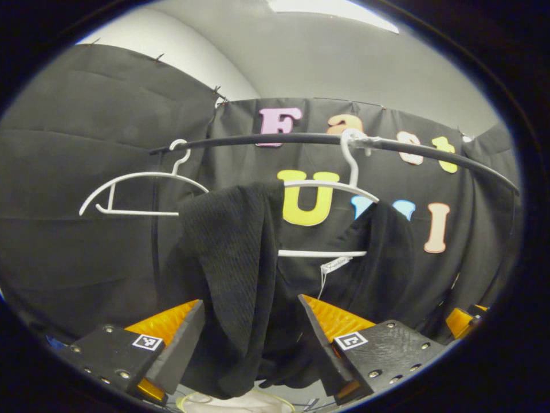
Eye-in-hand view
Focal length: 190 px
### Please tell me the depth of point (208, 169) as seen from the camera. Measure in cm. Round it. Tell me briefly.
The picture puts point (208, 169) at a depth of 111 cm.

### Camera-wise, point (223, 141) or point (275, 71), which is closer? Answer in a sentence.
Between point (275, 71) and point (223, 141), the nearer to the camera turns out to be point (223, 141).

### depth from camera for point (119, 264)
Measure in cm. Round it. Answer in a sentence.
The estimated depth of point (119, 264) from the camera is 59 cm.

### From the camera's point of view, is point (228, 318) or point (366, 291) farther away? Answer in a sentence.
Between point (366, 291) and point (228, 318), the object deeper in the scene is point (366, 291).

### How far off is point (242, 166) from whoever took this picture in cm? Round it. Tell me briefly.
The z-distance from the camera to point (242, 166) is 116 cm.

